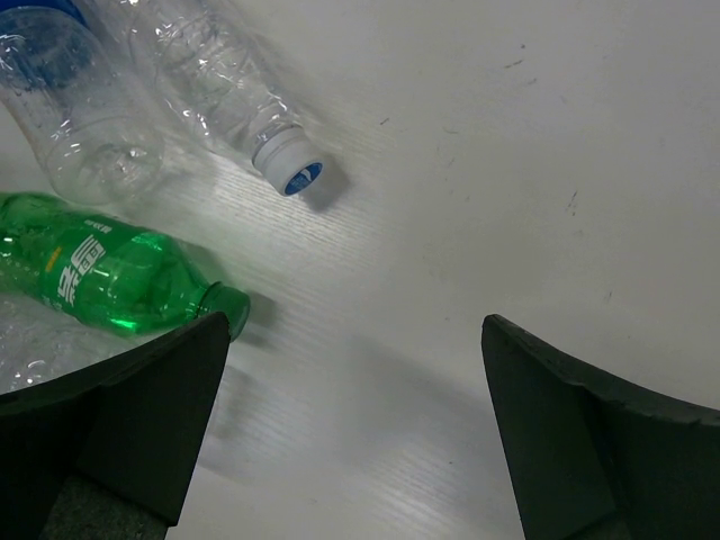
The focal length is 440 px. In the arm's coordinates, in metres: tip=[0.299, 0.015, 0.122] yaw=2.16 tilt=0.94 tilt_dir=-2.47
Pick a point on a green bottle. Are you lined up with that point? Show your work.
Green bottle: pixel (124, 278)
Where the gripper would land if lowered vertically: (383, 312)
Error right in the picture ≈ -0.128 m
Error up in the picture ≈ 0.018 m
Picture right, in the arm's axes = (cos(yaw), sin(yaw)) = (cos(2.16), sin(2.16)) = (-0.556, 0.831)
Picture up, in the arm's axes = (-sin(yaw), cos(yaw)) = (-0.831, -0.556)
Move = error right × picture right + error up × picture up = -0.128 × (-0.556, 0.831) + 0.018 × (-0.831, -0.556) = (0.056, -0.116) m
Target = tip + move = (0.299, 0.015) + (0.056, -0.116) = (0.355, -0.101) m
Distance to move = √(0.056² + (-0.116)²) = 0.129 m
Lined up (within 0.02 m)? 0.129 ≥ 0.02, so no
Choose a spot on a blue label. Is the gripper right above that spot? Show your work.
Blue label: pixel (306, 177)
Where the gripper would land if lowered vertically: (383, 312)
Error right in the picture ≈ -0.037 m
Error up in the picture ≈ 0.070 m
Picture right, in the arm's axes = (cos(yaw), sin(yaw)) = (cos(2.16), sin(2.16)) = (-0.556, 0.831)
Picture up, in the arm's axes = (-sin(yaw), cos(yaw)) = (-0.831, -0.556)
Move = error right × picture right + error up × picture up = -0.037 × (-0.556, 0.831) + 0.070 × (-0.831, -0.556) = (-0.038, -0.070) m
Target = tip + move = (0.299, 0.015) + (-0.038, -0.070) = (0.261, -0.055) m
Distance to move = √((-0.038)² + (-0.070)²) = 0.080 m
Lined up (within 0.02 m)? 0.080 ≥ 0.02, so no
